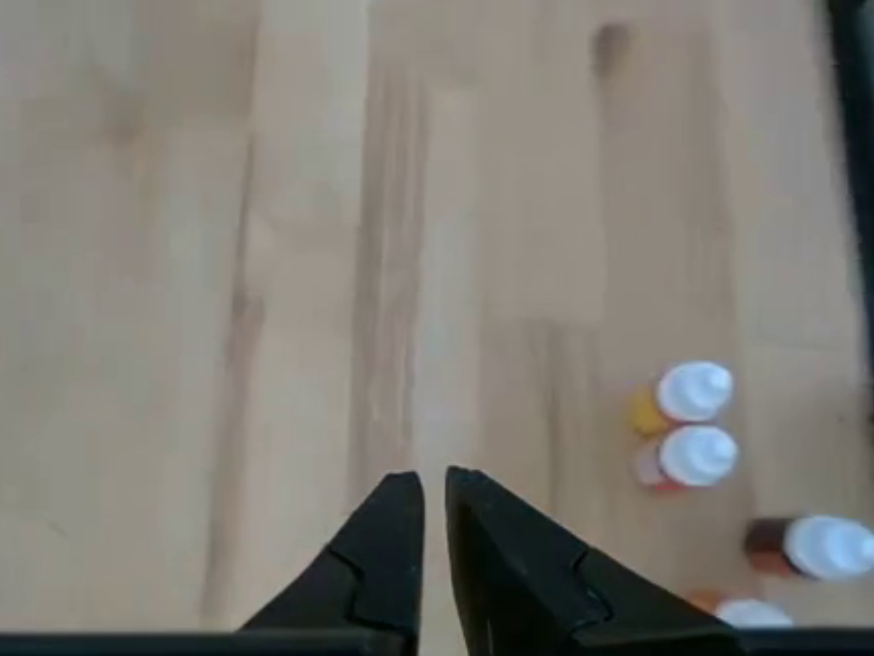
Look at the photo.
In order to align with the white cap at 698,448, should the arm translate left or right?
right
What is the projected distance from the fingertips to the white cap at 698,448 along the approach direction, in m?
0.072
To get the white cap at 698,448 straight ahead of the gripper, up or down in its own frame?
down
